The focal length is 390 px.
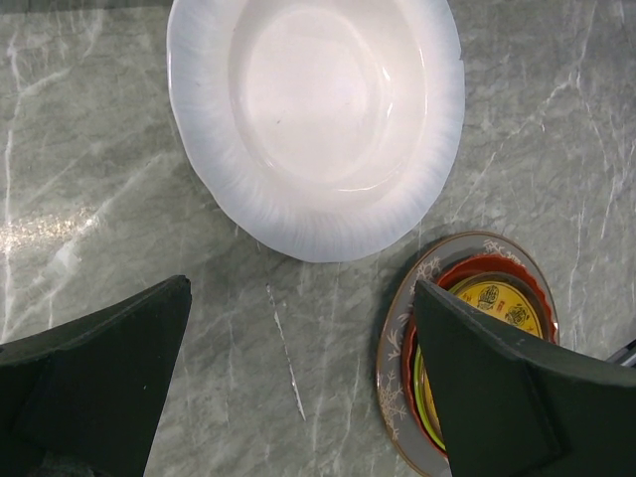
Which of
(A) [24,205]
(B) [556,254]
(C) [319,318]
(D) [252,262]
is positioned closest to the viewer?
(A) [24,205]

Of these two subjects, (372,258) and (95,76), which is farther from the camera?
(372,258)

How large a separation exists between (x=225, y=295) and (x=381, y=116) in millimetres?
168

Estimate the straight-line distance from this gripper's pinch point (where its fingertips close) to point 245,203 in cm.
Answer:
7.9

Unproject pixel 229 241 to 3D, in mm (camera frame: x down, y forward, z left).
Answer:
(1, 263, 59)

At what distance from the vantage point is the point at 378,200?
0.895ft

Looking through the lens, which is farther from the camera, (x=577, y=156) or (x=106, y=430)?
(x=577, y=156)

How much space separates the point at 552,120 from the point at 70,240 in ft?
1.522

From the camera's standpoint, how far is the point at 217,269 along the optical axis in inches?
10.18

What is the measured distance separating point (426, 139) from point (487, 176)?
0.126m

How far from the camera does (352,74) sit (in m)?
0.269

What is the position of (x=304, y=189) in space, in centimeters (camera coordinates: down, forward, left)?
(-3.4, 25.6, 0.8)

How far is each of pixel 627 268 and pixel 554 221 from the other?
15.4cm

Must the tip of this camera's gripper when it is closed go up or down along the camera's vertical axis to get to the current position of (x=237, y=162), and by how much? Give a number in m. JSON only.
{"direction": "up", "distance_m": 0.059}

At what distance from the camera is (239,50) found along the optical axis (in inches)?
8.42

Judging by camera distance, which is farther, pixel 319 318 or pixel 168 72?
pixel 319 318

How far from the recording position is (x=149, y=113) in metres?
0.243

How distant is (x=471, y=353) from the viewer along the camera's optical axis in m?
0.093

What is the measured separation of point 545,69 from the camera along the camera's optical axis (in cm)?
41.7

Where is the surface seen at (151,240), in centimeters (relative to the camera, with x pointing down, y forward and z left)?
(0.0, 24.1, 10.3)

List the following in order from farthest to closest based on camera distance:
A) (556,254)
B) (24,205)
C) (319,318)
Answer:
(556,254) > (319,318) > (24,205)

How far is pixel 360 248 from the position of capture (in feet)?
0.836

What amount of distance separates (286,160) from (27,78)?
153 millimetres

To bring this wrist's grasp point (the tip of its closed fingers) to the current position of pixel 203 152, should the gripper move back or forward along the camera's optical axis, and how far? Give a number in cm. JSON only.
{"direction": "forward", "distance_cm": 4.5}

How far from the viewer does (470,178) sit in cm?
36.2

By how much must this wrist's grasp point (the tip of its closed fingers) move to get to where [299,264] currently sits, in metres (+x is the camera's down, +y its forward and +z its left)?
(0.000, 0.135, 0.007)

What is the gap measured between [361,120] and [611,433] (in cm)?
25.0
